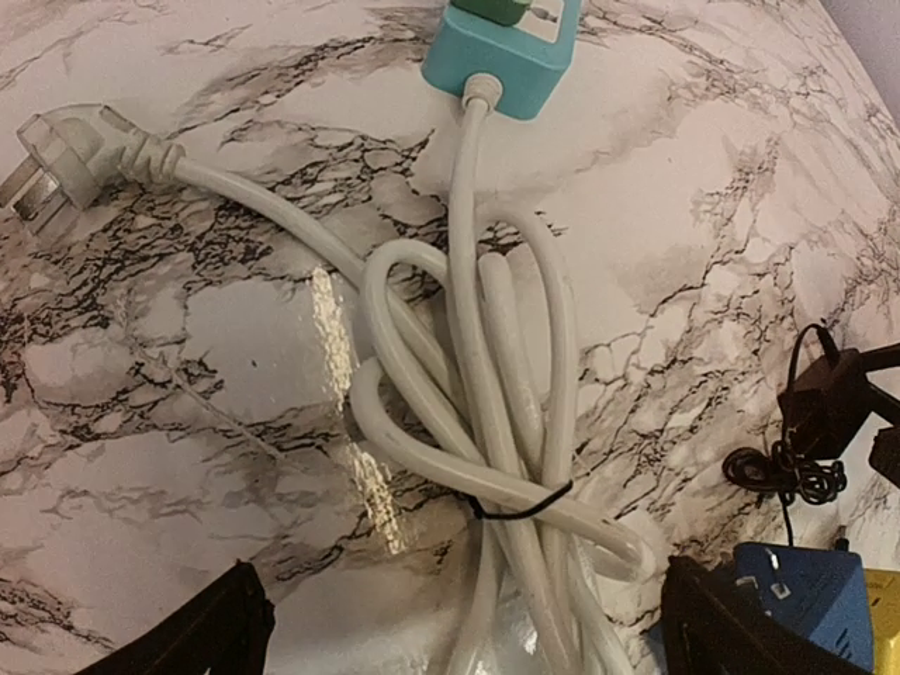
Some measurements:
finger alignment to the light blue plug: Right: 2 cm, up: 12 cm.
fingertip approach distance the light blue plug: 11 cm.
